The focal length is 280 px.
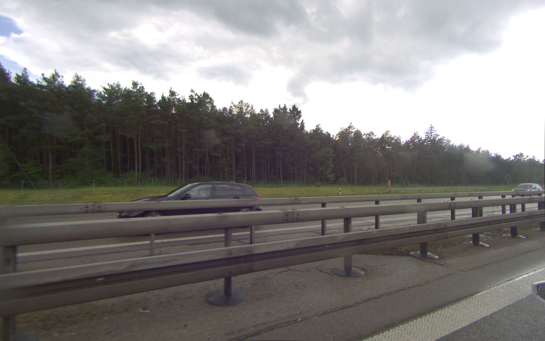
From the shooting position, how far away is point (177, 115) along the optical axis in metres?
42.3

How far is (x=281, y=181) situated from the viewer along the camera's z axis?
55.6m

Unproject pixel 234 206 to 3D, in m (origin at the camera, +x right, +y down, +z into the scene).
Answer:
(-0.85, 0.68, 5.89)

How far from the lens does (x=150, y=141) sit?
4142cm

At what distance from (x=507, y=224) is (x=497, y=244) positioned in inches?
74.2

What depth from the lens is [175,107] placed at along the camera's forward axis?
4214 cm

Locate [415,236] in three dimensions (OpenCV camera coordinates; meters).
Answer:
(2.41, 1.05, 4.77)

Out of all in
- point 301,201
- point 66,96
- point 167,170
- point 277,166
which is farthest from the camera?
point 277,166

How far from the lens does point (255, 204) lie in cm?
605

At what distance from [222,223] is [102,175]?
4297cm

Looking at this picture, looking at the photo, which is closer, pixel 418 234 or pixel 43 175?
pixel 418 234

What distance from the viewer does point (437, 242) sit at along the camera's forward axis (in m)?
6.24

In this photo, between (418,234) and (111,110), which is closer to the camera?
(418,234)

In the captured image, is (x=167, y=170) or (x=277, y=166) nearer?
(x=167, y=170)

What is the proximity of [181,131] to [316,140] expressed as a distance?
2550cm

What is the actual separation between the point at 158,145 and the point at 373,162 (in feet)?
188

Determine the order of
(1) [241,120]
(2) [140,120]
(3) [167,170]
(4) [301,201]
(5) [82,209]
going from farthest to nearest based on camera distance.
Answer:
1. (1) [241,120]
2. (3) [167,170]
3. (2) [140,120]
4. (4) [301,201]
5. (5) [82,209]

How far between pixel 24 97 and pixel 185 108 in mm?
19999

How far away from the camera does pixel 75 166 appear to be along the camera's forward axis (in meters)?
39.1

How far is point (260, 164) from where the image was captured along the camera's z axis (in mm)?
54899

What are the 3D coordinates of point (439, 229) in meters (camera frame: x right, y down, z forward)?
(3.10, 1.03, 5.24)

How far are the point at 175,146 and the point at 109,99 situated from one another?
11.2 m

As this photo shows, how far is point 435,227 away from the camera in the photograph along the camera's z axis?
5.08m
